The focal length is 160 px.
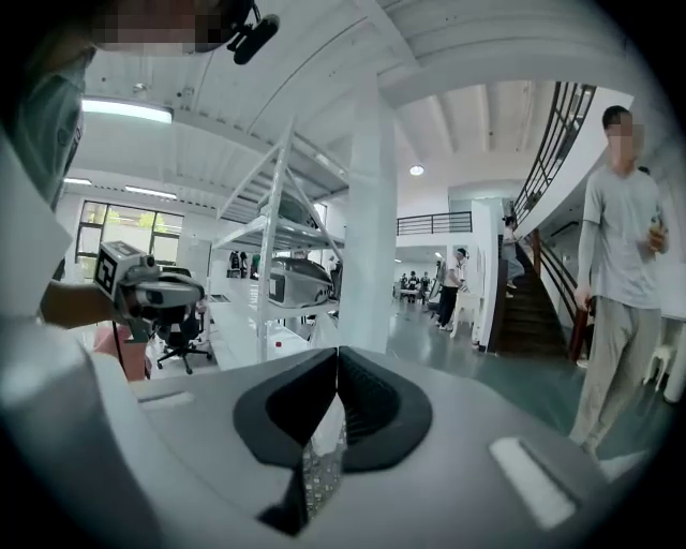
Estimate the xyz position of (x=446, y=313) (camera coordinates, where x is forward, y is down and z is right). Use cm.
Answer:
(291.0, 88.3, 212.4)

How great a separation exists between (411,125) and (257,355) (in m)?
5.808

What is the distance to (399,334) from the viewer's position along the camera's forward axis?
2.612 meters

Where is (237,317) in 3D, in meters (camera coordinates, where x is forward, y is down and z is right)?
(1.680, 0.562, -1.224)

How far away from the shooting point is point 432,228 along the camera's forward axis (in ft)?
18.803

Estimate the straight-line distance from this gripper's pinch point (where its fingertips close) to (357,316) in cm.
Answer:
77.7

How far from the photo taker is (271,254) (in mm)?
649

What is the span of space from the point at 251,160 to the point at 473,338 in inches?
181.74

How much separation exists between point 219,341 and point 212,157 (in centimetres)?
293.5

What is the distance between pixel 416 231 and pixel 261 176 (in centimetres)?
648.6

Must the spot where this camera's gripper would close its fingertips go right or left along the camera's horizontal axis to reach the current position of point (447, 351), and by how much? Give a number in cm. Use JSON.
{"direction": "right", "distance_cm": 146.2}

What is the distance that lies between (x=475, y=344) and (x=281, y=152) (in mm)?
3053

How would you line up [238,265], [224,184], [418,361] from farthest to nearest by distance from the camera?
[238,265]
[224,184]
[418,361]

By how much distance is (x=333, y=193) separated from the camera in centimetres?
125.8

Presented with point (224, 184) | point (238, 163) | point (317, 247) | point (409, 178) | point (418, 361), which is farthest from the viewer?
point (409, 178)

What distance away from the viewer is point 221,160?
208.0cm

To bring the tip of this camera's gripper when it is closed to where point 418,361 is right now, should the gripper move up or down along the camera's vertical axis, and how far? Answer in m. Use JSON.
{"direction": "down", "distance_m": 1.029}

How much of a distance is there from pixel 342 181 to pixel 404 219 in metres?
6.360

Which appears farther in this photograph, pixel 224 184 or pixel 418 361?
pixel 224 184

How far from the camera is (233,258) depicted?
4444 millimetres

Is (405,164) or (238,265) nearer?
(238,265)

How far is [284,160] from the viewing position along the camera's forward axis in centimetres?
64.4

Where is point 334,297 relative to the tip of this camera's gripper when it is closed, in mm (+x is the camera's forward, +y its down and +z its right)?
(1044, 143, -41)

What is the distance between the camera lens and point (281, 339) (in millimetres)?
1314

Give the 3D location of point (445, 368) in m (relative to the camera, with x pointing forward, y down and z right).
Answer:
(1.459, 1.087, 1.146)

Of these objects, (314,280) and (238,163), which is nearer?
(314,280)

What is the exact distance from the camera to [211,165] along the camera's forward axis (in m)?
2.175
